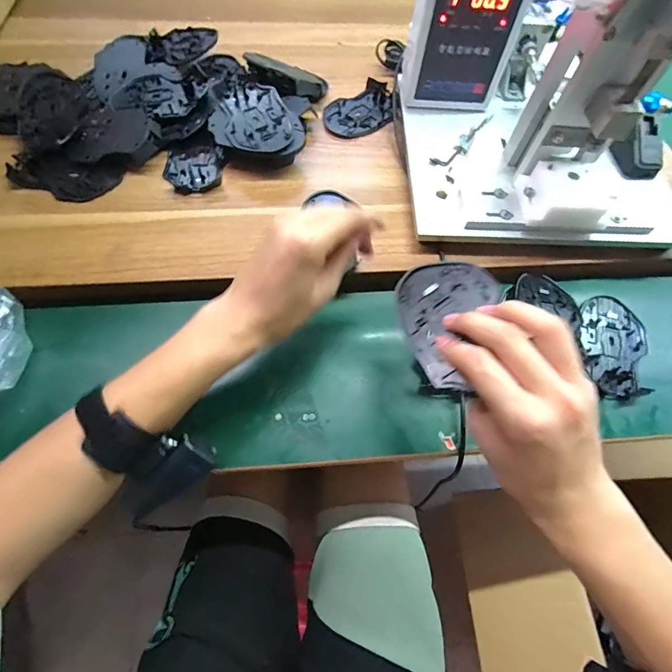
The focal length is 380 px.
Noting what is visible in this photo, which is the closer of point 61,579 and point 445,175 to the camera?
point 445,175

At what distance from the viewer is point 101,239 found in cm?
38.8

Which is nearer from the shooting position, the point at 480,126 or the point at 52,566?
the point at 480,126

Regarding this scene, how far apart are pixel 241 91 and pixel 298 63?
160 mm

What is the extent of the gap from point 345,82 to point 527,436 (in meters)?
0.541

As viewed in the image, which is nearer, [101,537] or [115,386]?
[115,386]

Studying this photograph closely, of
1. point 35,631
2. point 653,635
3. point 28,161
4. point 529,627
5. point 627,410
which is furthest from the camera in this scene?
point 35,631

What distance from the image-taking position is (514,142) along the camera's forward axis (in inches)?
16.71

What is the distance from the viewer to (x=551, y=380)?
0.698ft

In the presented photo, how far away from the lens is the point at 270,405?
358mm

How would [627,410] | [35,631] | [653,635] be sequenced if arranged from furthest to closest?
[35,631] → [627,410] → [653,635]

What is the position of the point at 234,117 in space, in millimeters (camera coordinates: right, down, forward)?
(-117, -252, 435)

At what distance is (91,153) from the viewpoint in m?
0.427

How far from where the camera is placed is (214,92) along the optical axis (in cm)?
44.7

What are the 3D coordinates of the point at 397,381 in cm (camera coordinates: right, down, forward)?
(6.3, 4.7, 38.7)

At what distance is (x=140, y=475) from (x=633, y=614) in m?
0.330

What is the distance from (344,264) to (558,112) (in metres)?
0.256

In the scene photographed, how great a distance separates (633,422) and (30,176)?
68.9 cm

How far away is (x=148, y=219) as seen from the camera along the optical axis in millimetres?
410

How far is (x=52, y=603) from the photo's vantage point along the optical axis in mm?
835

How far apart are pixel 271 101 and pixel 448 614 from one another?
0.835m

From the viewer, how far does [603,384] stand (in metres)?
0.380

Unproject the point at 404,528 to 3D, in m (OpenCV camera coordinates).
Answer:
(0.077, 0.217, 0.426)
